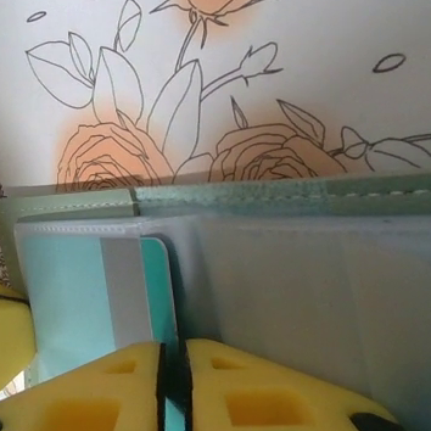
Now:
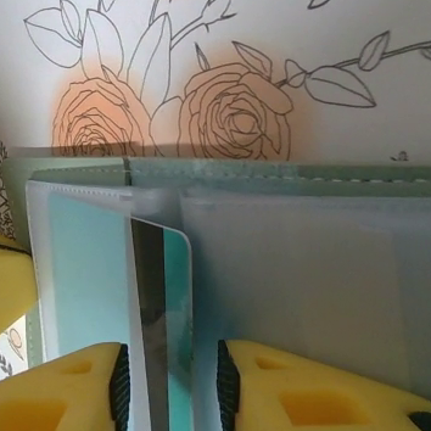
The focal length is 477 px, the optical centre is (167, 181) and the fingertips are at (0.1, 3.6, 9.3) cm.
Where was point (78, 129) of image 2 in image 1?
[87, 176]
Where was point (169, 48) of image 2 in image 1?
[199, 99]
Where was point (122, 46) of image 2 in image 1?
[142, 92]
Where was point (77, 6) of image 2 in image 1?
[89, 42]
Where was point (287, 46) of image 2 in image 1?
[345, 112]
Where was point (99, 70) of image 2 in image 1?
[113, 114]
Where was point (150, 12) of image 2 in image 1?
[177, 57]
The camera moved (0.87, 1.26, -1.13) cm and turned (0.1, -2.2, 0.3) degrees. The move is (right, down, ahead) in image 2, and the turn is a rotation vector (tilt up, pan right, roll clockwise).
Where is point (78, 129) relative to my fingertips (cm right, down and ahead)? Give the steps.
In image 1: (87, 176)
Lens distortion: small
Corrected for the turn = (87, 176) rotated by (-0.1, 2.2, -0.3) degrees = (106, 177)
Parallax in y = 177 - 129 = 48 px
Pixels from centre = 177 - 181 = -4 px
Depth = (focal length * move down - pixels from centre * move ahead) / parallax = (477 * 1.26 - (-4) * (-1.13)) / 48 = (601.02 - 4.52) / 48 = 596.5 / 48 = 12.4 cm
Right of the camera = (x - centre x) * depth / focal length = (78 - 167) * 12.4 / 477 = -2.3 cm
Down from the camera = (y - centre y) * depth / focal length = (129 - 181) * 12.4 / 477 = -1.4 cm
From the fingertips = (right, down, depth) - fingertips = (-2.3, -1.4, 12.4) - (0.1, 3.6, 9.3) = (-2.4, -5.0, 3.1) cm
Would closing now pinch that exact spot? no
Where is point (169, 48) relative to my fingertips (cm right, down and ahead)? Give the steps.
In image 1: (199, 99)
Lens distortion: small
Corrected for the turn = (199, 99) rotated by (-0.1, 2.2, -0.3) degrees = (217, 99)
Parallax in y = 99 - 48 = 51 px
Pixels from centre = 99 - 181 = -82 px
Depth = (focal length * move down - pixels from centre * move ahead) / parallax = (477 * 1.26 - (-82) * (-1.13)) / 51 = (601.02 - 92.66) / 51 = 508.36 / 51 = 10.0 cm
Right of the camera = (x - centre x) * depth / focal length = (169 - 167) * 10.0 / 477 = 0.0 cm
Down from the camera = (y - centre y) * depth / focal length = (48 - 181) * 10.0 / 477 = -2.8 cm
From the fingertips = (right, down, depth) - fingertips = (0.0, -2.8, 10.0) - (0.1, 3.6, 9.3) = (-0.1, -6.4, 0.7) cm
Would closing now pinch that exact spot? no
